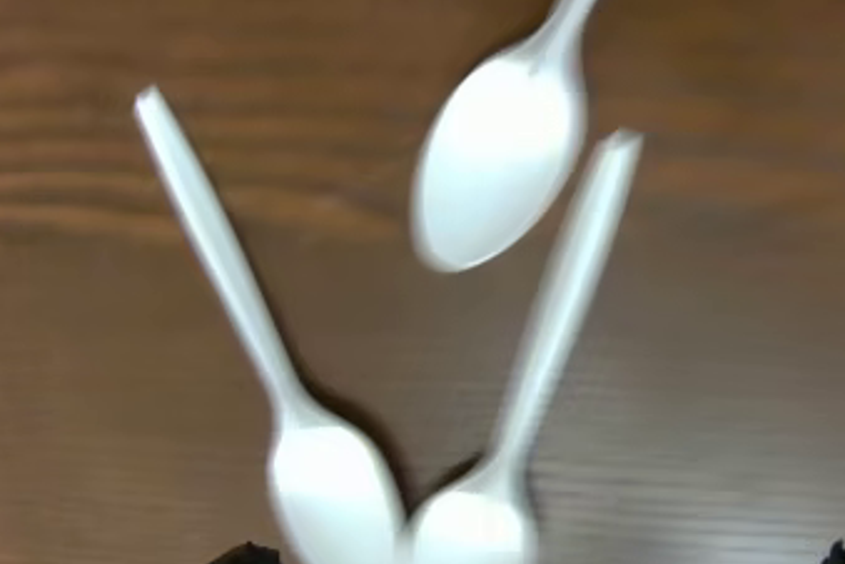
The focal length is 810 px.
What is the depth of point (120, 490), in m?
0.266
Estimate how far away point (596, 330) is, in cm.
23.4
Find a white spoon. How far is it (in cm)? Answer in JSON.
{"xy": [330, 480], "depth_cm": 24.4}
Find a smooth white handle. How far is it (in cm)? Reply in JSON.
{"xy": [185, 180], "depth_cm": 24.0}
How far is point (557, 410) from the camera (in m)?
0.241
